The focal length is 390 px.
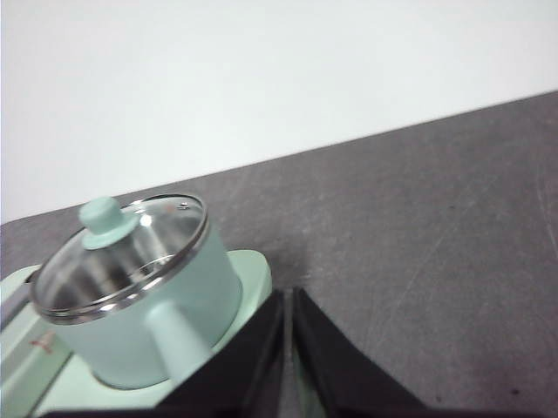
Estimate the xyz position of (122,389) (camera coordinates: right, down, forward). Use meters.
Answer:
(-0.134, 0.150, 0.324)

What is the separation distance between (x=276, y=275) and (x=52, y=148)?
25.94 inches

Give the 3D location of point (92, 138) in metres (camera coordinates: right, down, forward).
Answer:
(-0.405, -0.147, 0.829)

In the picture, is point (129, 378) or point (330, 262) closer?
point (129, 378)

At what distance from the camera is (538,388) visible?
0.276 metres

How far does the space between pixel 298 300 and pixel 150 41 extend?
0.723 metres

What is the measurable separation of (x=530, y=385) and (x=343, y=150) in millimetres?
503

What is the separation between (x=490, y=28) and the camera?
62.2 centimetres

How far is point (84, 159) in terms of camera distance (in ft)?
2.823

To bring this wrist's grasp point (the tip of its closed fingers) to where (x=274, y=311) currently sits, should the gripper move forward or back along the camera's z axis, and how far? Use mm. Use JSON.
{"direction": "back", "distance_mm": 19}

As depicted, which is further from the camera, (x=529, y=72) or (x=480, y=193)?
(x=529, y=72)

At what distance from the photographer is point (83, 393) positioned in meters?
0.333

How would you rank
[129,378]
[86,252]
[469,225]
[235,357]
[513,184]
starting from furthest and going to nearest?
[513,184] > [469,225] > [86,252] > [129,378] > [235,357]

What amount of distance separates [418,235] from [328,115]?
354mm

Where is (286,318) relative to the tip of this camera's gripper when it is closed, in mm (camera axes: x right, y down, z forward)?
(-1, 86, 285)

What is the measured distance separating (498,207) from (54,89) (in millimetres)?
809

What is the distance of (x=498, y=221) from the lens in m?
0.433

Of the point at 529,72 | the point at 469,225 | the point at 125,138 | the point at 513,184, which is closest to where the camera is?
the point at 469,225

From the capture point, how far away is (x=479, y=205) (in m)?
0.465

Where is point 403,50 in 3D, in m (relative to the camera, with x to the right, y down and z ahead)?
(0.195, -0.263, 0.658)

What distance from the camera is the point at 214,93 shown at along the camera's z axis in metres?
0.744

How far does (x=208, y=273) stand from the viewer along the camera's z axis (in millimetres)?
324

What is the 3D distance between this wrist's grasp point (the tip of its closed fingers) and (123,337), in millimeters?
216

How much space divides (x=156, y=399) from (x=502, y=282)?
0.314 meters

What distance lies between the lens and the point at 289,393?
0.336 m

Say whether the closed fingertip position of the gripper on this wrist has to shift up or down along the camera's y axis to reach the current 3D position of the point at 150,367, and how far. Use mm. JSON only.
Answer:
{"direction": "down", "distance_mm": 95}

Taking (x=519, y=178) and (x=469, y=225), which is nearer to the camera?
(x=469, y=225)
